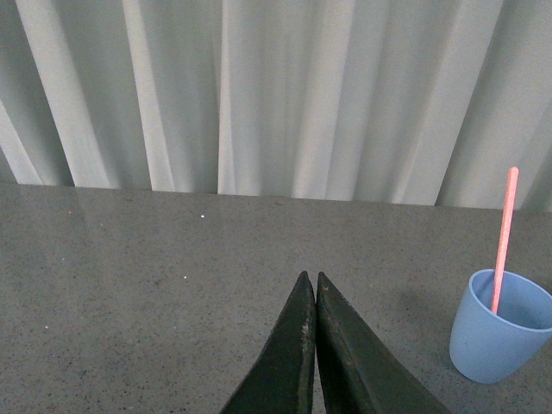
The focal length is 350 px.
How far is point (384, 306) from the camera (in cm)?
44.4
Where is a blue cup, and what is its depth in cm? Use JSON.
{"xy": [492, 344], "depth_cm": 31.8}
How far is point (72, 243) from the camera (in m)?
0.534
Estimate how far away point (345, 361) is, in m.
0.067
